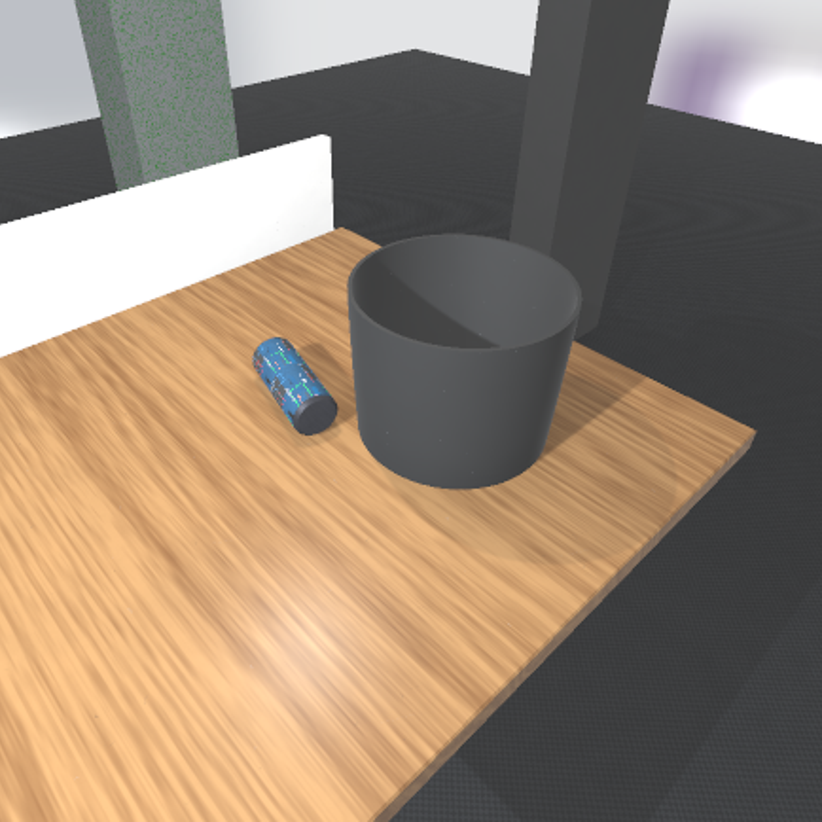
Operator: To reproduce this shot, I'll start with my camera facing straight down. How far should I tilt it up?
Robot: Approximately 50 degrees
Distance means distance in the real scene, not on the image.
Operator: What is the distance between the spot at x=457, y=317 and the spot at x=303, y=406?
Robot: Approximately 22 cm
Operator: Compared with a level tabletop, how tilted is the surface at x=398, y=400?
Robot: Approximately 87 degrees
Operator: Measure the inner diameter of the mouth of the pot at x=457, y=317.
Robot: Approximately 22 cm
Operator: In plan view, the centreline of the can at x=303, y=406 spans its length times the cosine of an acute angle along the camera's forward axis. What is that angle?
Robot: Approximately 32 degrees
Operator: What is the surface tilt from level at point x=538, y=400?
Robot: Approximately 87 degrees
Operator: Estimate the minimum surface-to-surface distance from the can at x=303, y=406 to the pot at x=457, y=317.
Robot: Approximately 2 cm
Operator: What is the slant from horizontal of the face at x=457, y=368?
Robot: Approximately 89 degrees
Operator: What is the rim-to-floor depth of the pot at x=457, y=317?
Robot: Approximately 17 cm
